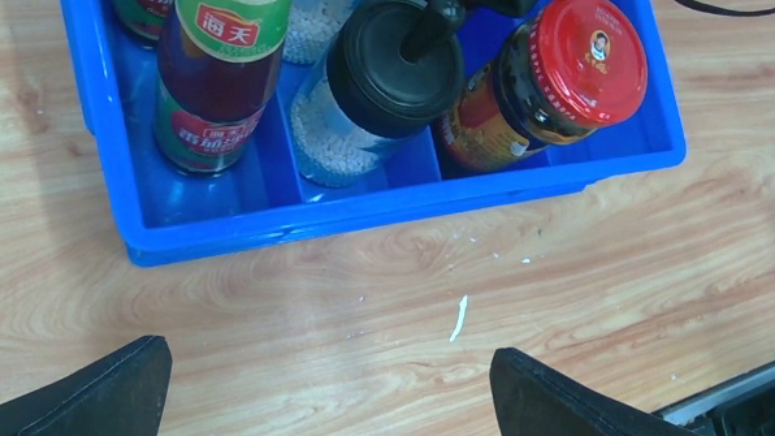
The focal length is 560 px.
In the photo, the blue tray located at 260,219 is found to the left of the gripper.
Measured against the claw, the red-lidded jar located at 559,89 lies right.
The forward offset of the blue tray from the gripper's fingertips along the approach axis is 10.3 cm.
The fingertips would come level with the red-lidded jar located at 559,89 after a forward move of 14.8 cm.
